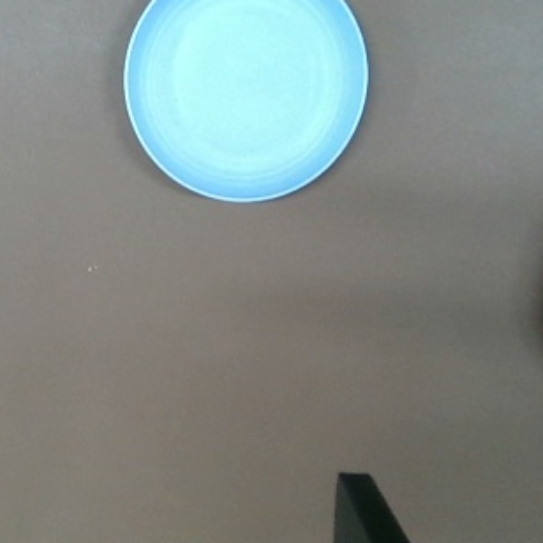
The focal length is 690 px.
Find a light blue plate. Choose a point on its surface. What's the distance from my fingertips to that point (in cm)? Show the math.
Where the fingertips would meet: pixel (135, 512), depth ≈ 16.4 cm
Light blue plate: pixel (245, 57), depth ≈ 57.4 cm
Ahead = object depth − fingertip depth = 57.4 − 16.4 = 41.0 cm
Right of the fingertips ≈ 6.7 cm
Down from the fingertips ≈ -22.8 cm
Total distance = √(ahead² + right² + down²) = √(41.0² + 6.7² + (-22.8)²) = 47.4 cm
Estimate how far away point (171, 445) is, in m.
0.666
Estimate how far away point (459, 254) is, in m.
0.613
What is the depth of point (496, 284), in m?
0.618
